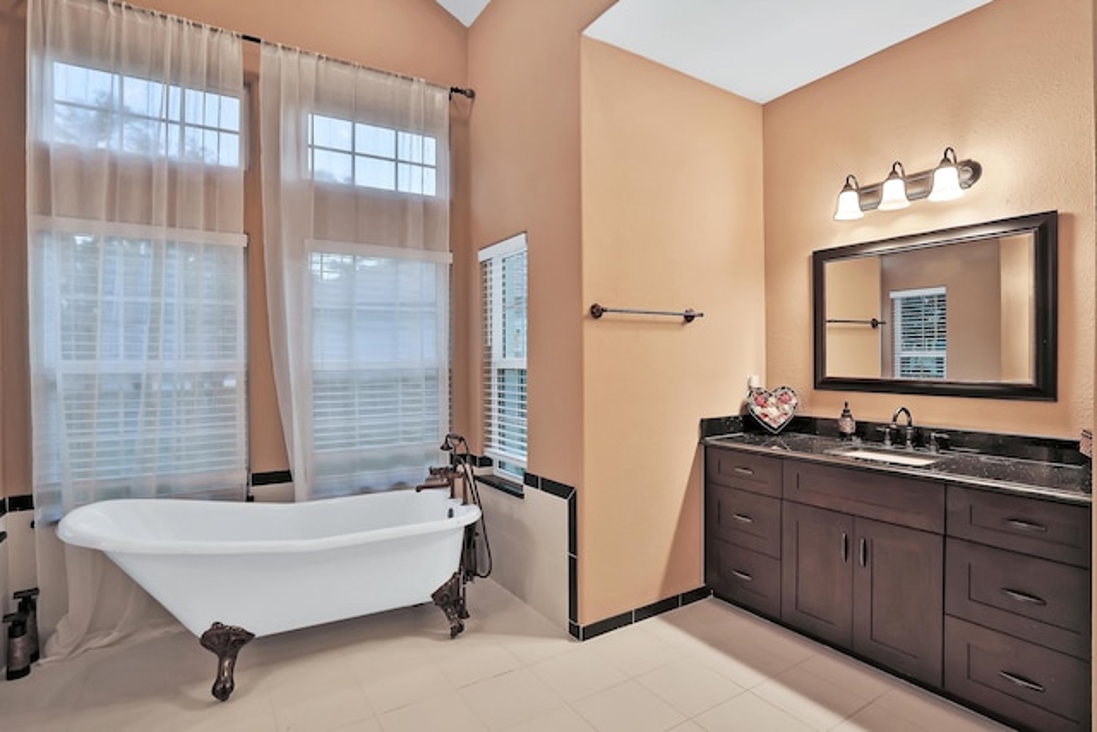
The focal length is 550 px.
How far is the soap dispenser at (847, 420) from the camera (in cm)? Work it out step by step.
Edges: (846, 401), (846, 439)
True size ≈ 20.1 cm
Size in the image = 439 − 401 = 38 px
Depth = focal length × true size ÷ size in the image = 550 × 20.1 ÷ 38 = 290.9 cm
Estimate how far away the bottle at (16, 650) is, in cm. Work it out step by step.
Edges: (16, 612), (18, 679)
True size ≈ 27.3 cm
Size in the image = √((18 − 16)² + (679 − 612)²) = 67 px
Depth = focal length × true size ÷ size in the image = 550 × 27.3 ÷ 67 = 224.1 cm
